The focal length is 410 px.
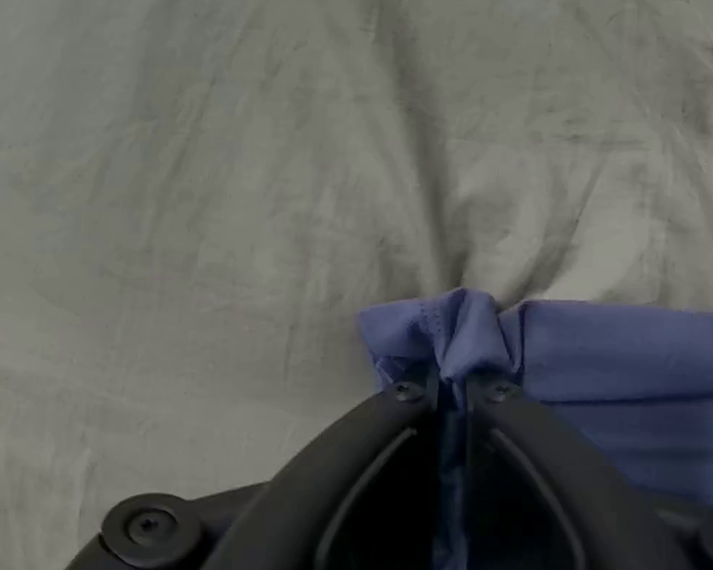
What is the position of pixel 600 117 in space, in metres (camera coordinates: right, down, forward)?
(0.074, -0.050, 0.103)

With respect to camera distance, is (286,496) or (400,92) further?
(400,92)

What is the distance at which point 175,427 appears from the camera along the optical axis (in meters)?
0.096

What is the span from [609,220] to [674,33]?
0.103 m

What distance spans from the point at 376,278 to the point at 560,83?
3.33 inches

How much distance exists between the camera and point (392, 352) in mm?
99

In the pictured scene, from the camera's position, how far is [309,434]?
94 millimetres

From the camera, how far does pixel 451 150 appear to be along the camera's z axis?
10.3 centimetres

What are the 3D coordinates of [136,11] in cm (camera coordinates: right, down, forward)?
(-9.4, -9.7, 12.5)

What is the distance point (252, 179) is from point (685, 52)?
16.8cm

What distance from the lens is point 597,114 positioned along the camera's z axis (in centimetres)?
10.3

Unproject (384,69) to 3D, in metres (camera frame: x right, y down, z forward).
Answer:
(0.006, -0.063, 0.110)

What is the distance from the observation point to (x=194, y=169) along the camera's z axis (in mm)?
109

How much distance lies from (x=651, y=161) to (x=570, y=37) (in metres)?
0.053

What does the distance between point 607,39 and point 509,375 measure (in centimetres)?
12.2

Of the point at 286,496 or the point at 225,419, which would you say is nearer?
the point at 286,496

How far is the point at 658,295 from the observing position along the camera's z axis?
3.59 inches

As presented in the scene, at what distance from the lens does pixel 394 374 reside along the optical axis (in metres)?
0.100

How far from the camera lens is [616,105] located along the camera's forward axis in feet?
0.341

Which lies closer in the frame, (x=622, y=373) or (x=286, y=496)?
(x=286, y=496)
